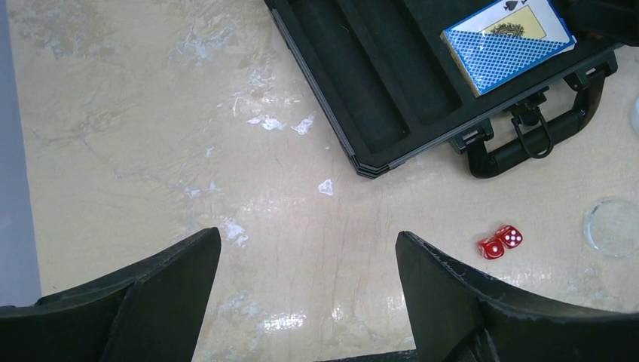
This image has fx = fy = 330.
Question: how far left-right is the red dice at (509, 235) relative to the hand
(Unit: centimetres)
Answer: Right by 18.8 cm

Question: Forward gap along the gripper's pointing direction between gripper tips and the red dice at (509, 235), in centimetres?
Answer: About 9.1 cm

